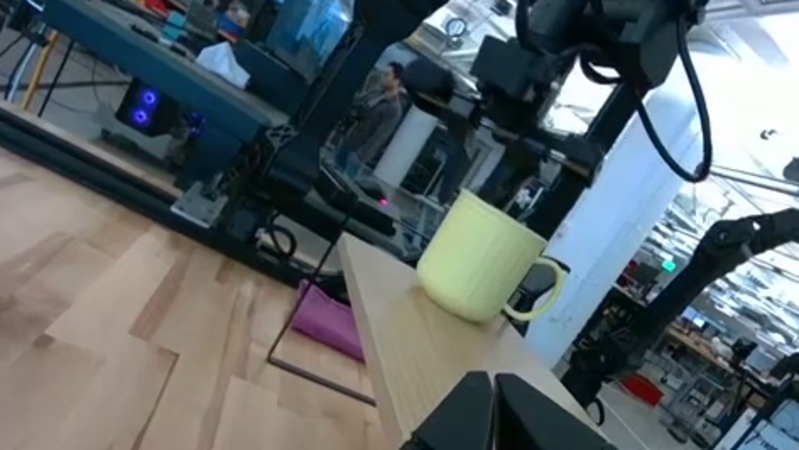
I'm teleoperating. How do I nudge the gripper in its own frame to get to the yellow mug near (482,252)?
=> Right by 20 mm, down by 61 mm, forward by 337 mm.
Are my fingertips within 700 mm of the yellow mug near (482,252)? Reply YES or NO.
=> YES.
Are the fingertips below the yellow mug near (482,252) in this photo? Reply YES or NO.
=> YES.
